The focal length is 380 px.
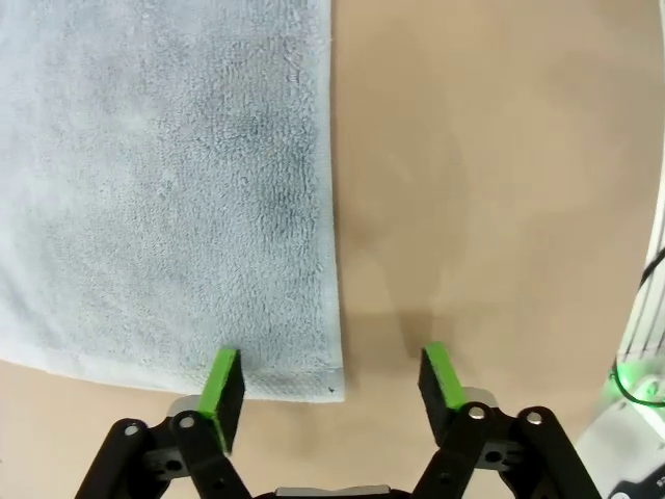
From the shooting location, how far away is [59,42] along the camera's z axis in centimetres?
10.9

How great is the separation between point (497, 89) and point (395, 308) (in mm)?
91

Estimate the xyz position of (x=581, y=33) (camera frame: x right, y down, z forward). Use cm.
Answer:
(9.7, -8.6, 10.4)

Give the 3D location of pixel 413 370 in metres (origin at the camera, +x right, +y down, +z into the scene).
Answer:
(0.036, 0.050, 0.156)

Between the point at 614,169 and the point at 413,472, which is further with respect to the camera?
the point at 413,472

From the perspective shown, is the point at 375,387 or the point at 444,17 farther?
the point at 375,387

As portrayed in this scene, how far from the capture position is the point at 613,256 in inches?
5.31

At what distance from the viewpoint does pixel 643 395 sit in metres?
0.30

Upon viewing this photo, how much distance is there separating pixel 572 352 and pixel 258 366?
0.15 m

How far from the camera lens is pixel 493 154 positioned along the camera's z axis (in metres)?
0.12

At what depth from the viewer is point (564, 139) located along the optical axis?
4.71 inches

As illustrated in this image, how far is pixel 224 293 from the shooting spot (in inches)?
5.73

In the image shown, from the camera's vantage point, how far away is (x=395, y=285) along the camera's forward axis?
142mm

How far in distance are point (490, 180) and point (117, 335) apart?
173mm

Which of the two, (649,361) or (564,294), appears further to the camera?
(649,361)

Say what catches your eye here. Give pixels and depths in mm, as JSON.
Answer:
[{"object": "tan table", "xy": [500, 156], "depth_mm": 124}]

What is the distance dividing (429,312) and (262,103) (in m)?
0.10

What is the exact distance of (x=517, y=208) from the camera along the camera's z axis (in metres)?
0.13
